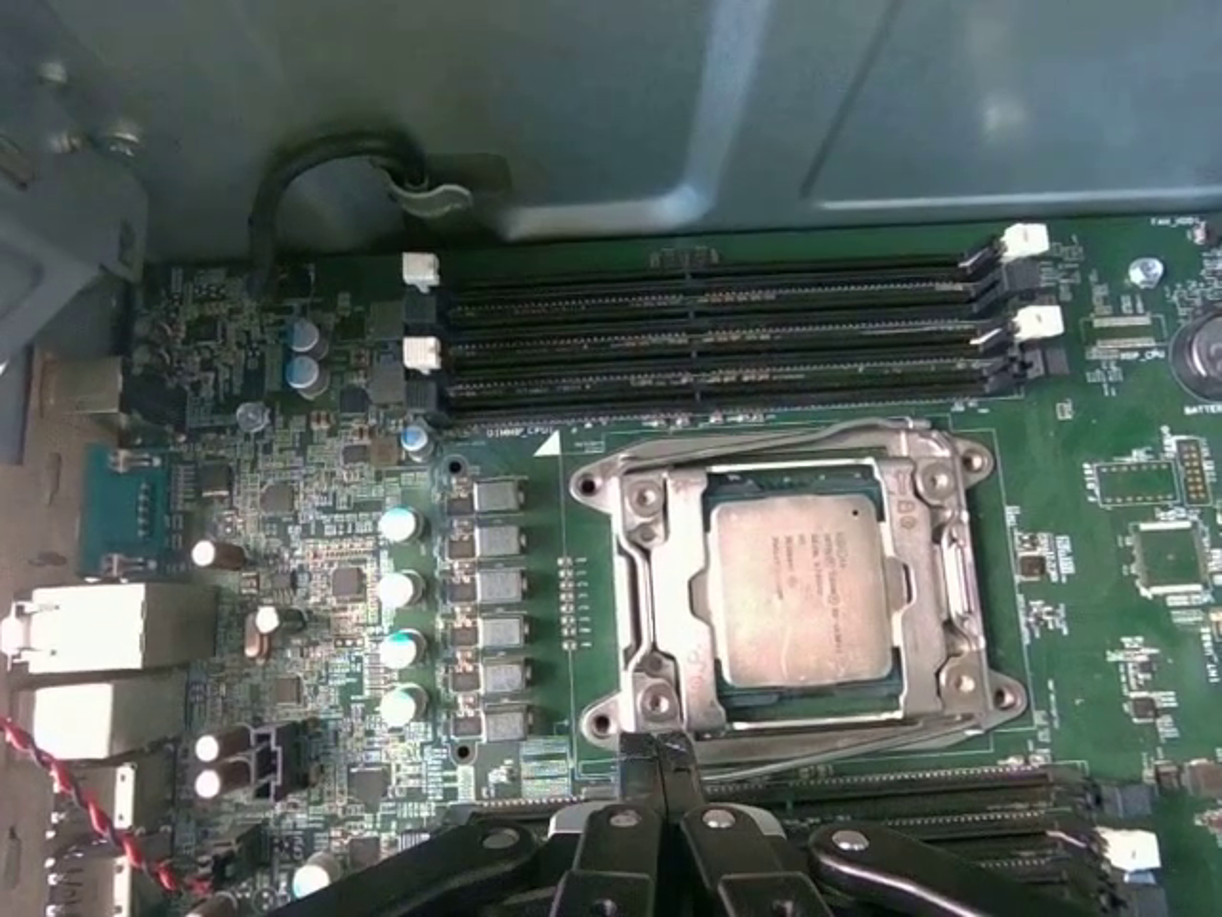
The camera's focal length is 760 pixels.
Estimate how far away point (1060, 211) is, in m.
0.193
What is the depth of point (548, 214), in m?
0.189
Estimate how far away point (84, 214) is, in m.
0.137
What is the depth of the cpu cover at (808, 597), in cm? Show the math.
Physical size ≈ 8.3 cm
Edge pixels: (617, 615), (976, 583)
Size in pixels = √((976 − 617)² + (615 − 583)²) = 360 px
Depth = focal length × physical size / size in pixels = 760 × 8.3 / 360 = 17.5 cm
